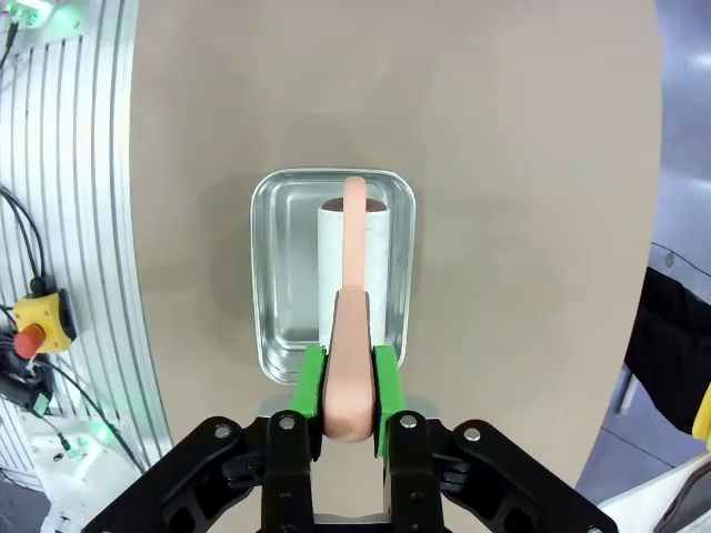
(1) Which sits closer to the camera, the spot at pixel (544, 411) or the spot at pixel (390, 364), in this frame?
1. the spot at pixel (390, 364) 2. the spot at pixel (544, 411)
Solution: 1
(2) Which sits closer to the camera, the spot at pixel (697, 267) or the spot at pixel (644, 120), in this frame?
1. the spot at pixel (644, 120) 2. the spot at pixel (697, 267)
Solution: 1
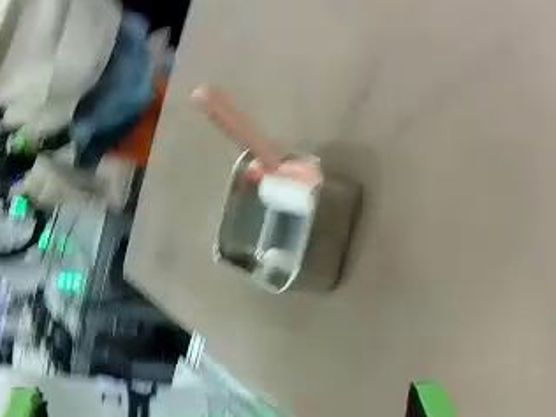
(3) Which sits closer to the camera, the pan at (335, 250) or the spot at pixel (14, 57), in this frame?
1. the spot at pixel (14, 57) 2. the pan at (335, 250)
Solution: 2
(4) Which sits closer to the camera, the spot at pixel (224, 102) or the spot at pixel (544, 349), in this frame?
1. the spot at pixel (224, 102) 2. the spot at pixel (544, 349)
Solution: 2
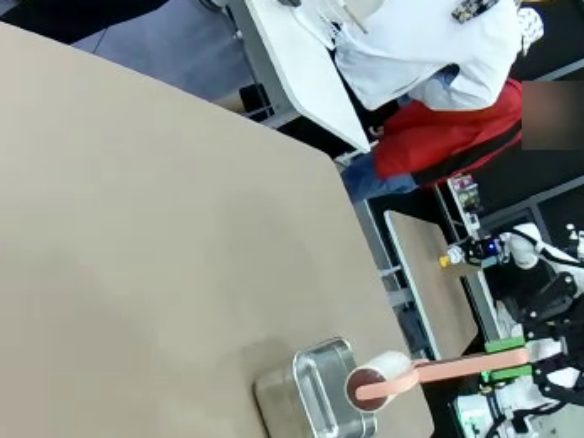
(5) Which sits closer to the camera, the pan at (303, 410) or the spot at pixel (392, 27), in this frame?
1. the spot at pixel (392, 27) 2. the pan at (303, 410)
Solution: 2
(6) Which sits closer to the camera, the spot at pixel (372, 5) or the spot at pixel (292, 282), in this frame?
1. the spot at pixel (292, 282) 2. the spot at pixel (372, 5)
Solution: 1
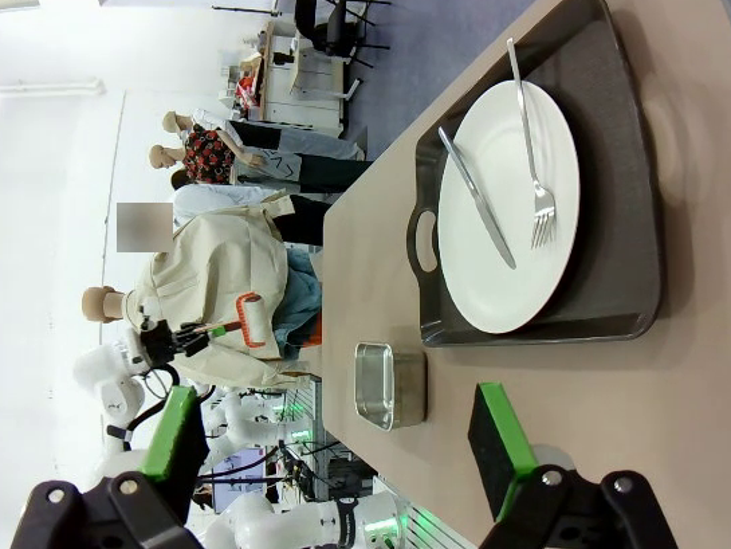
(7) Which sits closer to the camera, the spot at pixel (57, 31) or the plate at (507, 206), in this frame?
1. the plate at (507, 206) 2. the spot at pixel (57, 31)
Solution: 1
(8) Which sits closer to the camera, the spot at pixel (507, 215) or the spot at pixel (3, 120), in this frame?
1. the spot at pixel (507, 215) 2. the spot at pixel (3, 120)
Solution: 1
